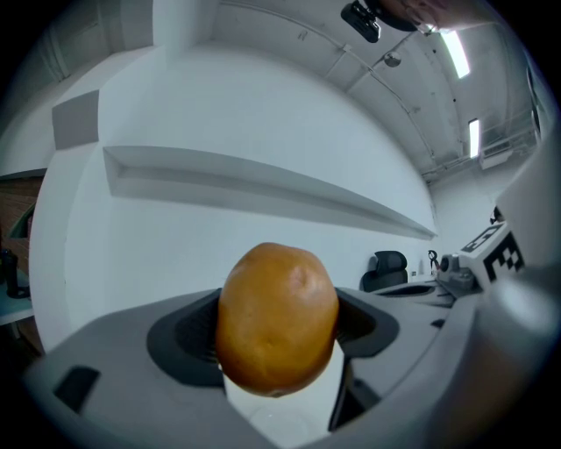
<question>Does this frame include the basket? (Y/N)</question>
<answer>N</answer>
<question>how far away is the surface at (204, 167) from the camera in this shot
Give it in inches. Reply in plain English.</question>
<answer>It's about 18.6 inches away.</answer>
<question>Work out how far the surface at (306, 187) is from the camera's viewpoint. Give it in inches. Reply in plain English.</question>
<answer>25.2 inches, roughly.</answer>
<question>distance camera the food
Give it in inches. Reply in plain English. If something is missing from the image, reply "None".</question>
<answer>About 2.5 inches from the camera.</answer>
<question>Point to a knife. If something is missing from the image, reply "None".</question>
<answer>None</answer>
